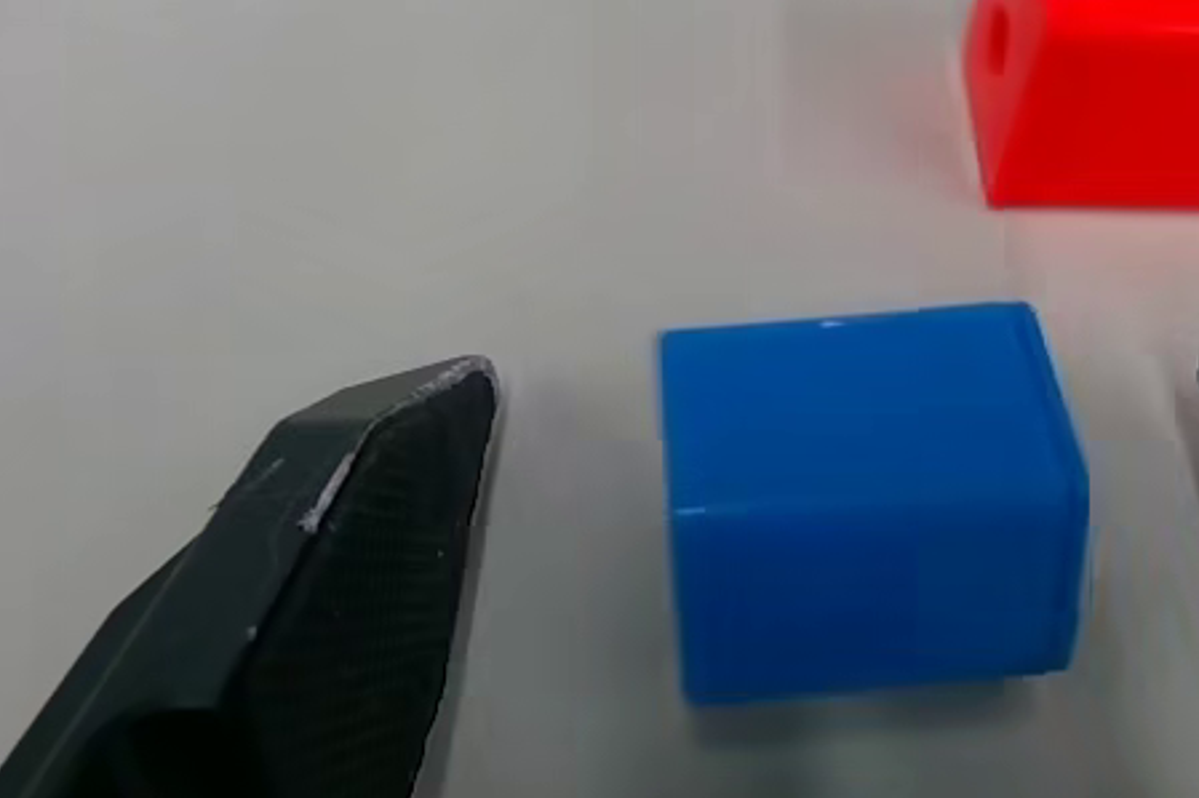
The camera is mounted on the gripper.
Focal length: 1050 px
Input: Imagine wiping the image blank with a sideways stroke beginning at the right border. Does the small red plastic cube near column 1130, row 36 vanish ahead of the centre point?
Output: yes
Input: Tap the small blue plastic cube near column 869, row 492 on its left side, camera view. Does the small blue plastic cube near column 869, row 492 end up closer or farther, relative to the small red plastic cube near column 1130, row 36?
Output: closer
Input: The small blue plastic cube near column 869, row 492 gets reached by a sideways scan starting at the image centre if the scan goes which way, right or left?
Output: right
